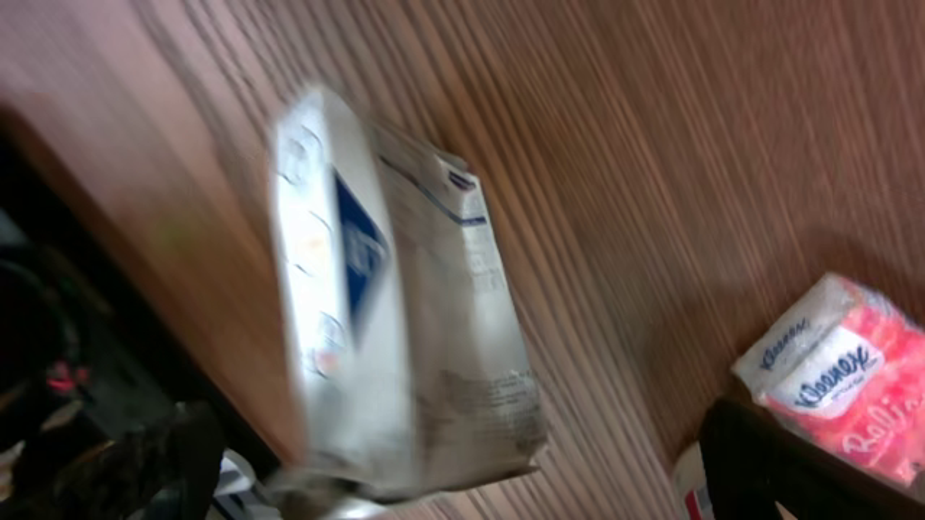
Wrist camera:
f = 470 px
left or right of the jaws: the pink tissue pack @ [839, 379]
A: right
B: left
A

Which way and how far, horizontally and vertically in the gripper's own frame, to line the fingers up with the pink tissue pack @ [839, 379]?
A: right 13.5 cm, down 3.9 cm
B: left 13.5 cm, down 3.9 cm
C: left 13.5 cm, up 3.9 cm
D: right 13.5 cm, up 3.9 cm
A

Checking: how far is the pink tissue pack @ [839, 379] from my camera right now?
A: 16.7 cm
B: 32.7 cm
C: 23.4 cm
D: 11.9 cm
A

